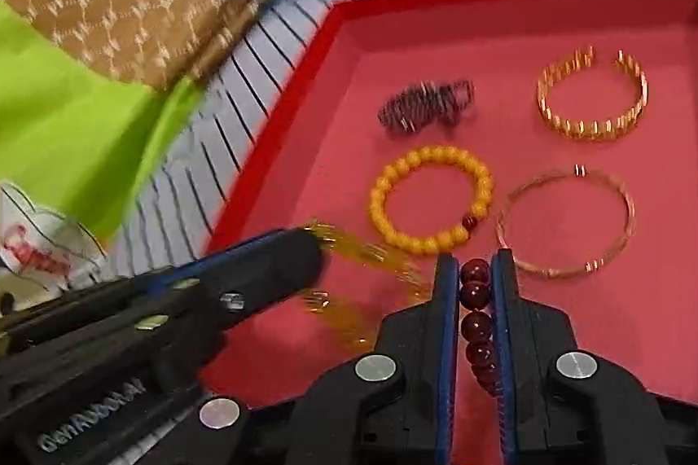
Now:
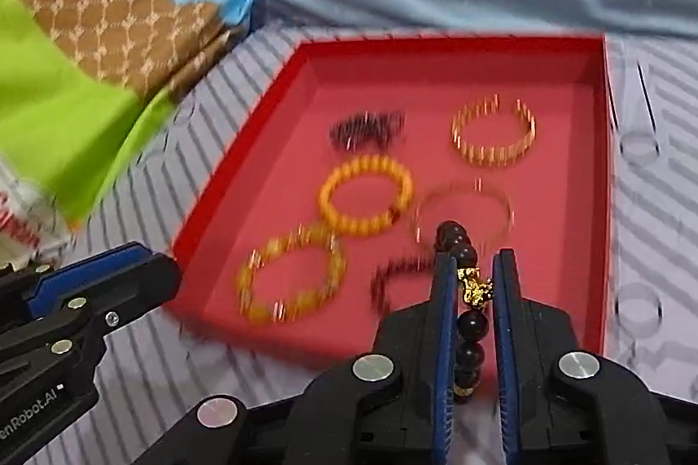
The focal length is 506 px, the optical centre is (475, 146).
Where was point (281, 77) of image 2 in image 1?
[314, 47]
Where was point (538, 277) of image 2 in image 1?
[677, 291]
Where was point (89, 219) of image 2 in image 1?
[116, 240]
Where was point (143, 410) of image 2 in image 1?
out of view
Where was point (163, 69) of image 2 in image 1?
[182, 56]
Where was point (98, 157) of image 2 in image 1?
[120, 166]
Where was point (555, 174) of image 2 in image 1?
[680, 148]
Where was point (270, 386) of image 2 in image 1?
hidden
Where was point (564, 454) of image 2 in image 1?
on the gripper
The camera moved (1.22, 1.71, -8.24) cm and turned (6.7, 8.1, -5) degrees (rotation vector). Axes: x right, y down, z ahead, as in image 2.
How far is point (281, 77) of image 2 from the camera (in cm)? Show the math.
Match in image 1: (314, 47)
Lens distortion: too large to triangulate
Estimated depth ≈ 35.9 cm
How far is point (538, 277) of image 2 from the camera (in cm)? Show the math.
Match in image 1: (677, 291)
Lens distortion: too large to triangulate
Estimated depth ≈ 26.6 cm
